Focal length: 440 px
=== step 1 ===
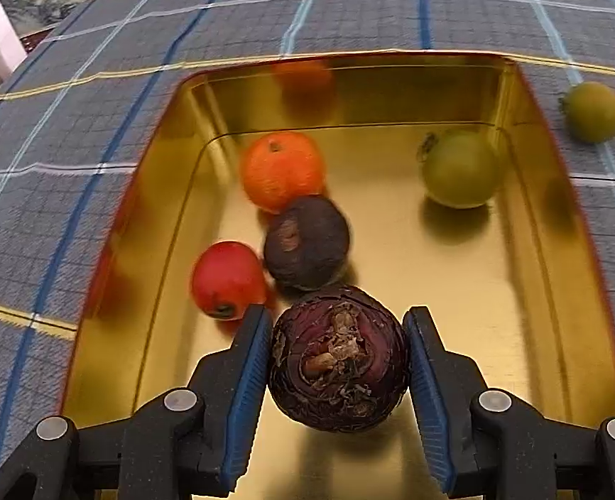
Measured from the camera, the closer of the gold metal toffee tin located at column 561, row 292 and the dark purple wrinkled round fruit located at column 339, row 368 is the dark purple wrinkled round fruit.
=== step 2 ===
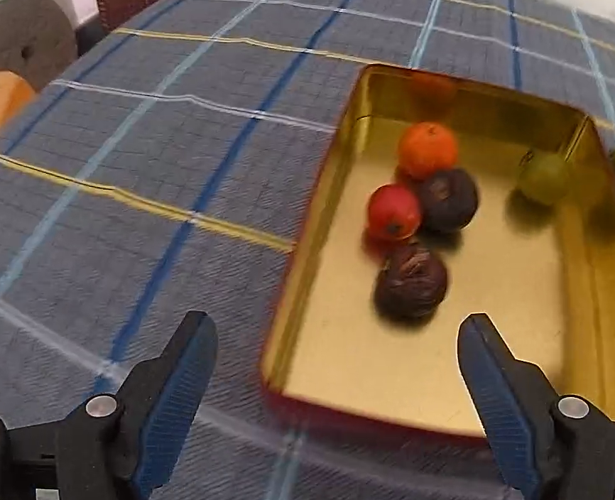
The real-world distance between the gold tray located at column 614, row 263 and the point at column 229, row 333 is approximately 21.8 cm.
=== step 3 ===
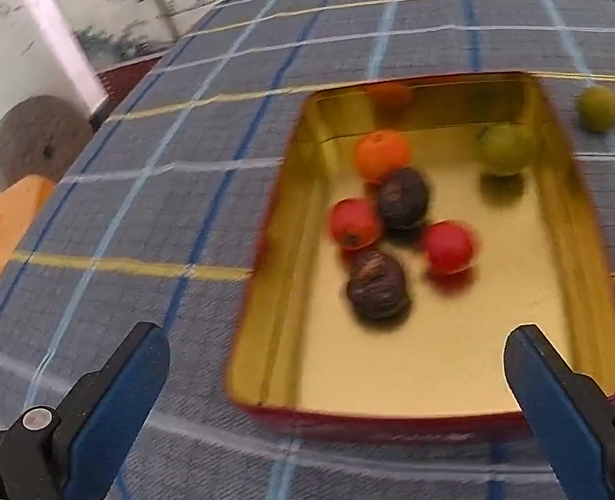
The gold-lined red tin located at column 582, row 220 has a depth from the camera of 20.1 cm.
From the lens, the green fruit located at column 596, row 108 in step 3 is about 25.5 cm away.
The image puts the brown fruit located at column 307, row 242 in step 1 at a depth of 17.2 cm.
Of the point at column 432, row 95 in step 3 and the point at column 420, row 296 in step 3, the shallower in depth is the point at column 420, row 296 in step 3.
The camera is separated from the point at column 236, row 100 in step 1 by 22.5 cm.
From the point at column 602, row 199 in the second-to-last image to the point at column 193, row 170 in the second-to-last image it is 27.5 cm.
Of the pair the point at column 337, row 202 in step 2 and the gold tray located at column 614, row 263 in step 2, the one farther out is the point at column 337, row 202 in step 2.
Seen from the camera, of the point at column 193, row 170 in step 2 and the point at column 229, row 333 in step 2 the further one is the point at column 193, row 170 in step 2.
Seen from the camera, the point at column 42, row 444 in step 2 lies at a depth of 7.0 cm.
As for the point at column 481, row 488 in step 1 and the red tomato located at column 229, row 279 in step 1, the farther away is the red tomato located at column 229, row 279 in step 1.
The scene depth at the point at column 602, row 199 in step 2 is 22.9 cm.
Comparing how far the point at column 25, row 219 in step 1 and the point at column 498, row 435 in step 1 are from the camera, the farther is the point at column 25, row 219 in step 1.
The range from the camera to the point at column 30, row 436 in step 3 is 6.5 cm.
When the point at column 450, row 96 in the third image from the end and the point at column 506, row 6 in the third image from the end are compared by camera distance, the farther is the point at column 506, row 6 in the third image from the end.
